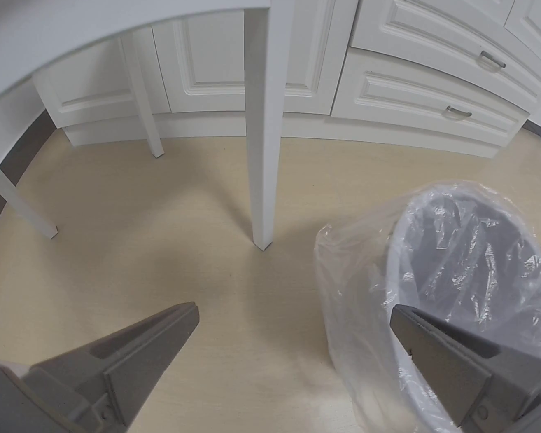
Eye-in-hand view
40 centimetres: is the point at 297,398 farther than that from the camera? no
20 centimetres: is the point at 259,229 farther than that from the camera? yes
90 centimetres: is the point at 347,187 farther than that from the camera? no
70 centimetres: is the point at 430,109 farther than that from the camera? no
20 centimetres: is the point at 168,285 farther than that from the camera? yes
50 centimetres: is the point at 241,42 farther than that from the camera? no
